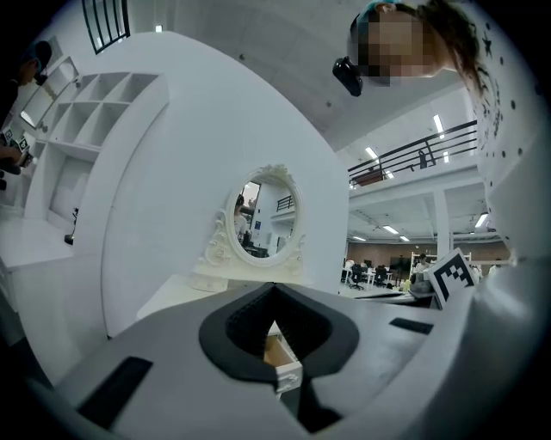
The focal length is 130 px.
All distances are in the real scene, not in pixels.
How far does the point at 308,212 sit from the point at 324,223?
197mm

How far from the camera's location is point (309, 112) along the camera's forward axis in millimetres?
3748

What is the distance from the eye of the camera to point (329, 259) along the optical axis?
1.09 meters

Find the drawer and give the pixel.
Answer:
(277,352)

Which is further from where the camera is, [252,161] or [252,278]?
[252,161]

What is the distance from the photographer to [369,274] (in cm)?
464.4

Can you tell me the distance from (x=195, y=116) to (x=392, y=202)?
12.803 ft

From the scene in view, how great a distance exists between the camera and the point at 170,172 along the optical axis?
63.0cm

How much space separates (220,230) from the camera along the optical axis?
0.70 meters

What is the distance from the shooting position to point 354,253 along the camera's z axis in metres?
5.95

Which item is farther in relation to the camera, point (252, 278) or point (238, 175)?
point (238, 175)

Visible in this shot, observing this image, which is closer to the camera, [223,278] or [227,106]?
[223,278]

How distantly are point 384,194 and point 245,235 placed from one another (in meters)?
3.33

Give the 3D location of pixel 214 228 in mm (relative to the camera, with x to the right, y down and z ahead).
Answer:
(-348, 43, 718)

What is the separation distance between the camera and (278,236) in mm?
908

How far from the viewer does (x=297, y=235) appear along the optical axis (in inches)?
36.40

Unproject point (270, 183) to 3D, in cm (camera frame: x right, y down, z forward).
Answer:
(-2.9, -26.9, 91.4)

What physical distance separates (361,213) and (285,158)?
4.12 m
